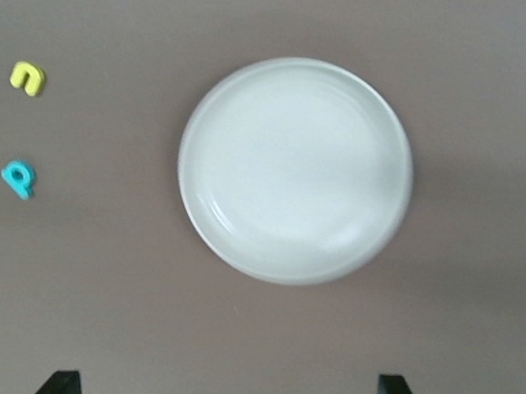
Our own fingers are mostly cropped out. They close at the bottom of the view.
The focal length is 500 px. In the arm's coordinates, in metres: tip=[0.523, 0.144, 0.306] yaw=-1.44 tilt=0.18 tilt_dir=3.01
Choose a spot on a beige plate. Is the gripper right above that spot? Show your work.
Beige plate: pixel (296, 169)
Spot straight below the gripper: (267, 171)
Offset right in the picture ≈ 0.026 m
Offset up in the picture ≈ 0.002 m
Picture right, in the arm's axes = (cos(yaw), sin(yaw)) = (cos(-1.44), sin(-1.44)) = (0.130, -0.991)
Picture up, in the arm's axes = (-sin(yaw), cos(yaw)) = (0.991, 0.130)
Move = offset right × picture right + offset up × picture up = 0.026 × (0.130, -0.991) + 0.002 × (0.991, 0.130) = (0.005, -0.026) m
Target = tip + move = (0.523, 0.144) + (0.005, -0.026) = (0.528, 0.118) m
Distance to move = √(0.005² + (-0.026)²) = 0.026 m
Lined up (within 0.02 m)? 0.026 ≥ 0.02, so no
